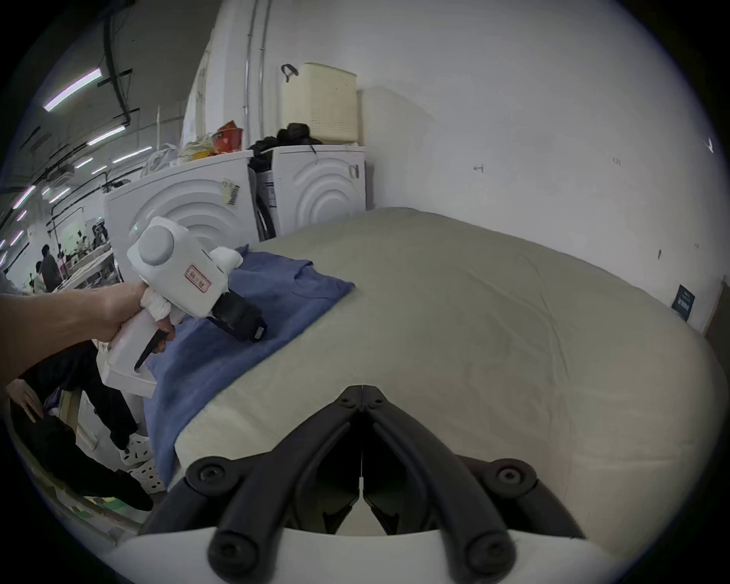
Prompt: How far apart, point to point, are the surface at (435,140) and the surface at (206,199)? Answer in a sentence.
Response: A straight line from the surface at (435,140) to the surface at (206,199) would be 102.8 centimeters long.

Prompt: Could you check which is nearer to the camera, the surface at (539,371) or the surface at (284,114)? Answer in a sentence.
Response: Between the surface at (539,371) and the surface at (284,114), the one that comes first in depth is the surface at (539,371).

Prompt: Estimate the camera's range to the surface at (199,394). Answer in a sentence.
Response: Seen from the camera, the surface at (199,394) lies at a depth of 19.7 centimeters.

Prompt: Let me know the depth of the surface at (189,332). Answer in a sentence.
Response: The depth of the surface at (189,332) is 27.7 centimeters.

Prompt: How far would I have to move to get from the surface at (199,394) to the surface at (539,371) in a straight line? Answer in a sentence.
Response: The actual distance between the surface at (199,394) and the surface at (539,371) is close to 43.1 centimeters.

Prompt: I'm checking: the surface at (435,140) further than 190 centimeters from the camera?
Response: no

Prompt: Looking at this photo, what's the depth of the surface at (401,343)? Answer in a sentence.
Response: The depth of the surface at (401,343) is 27.5 centimeters.

